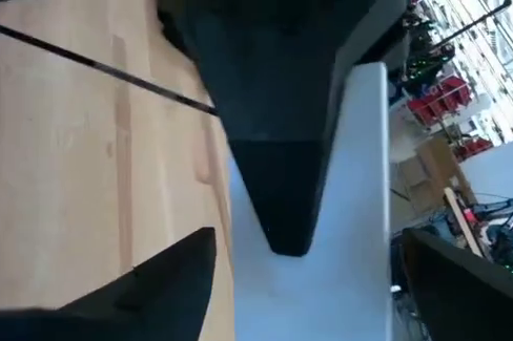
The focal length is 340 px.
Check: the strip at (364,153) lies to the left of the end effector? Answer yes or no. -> No.
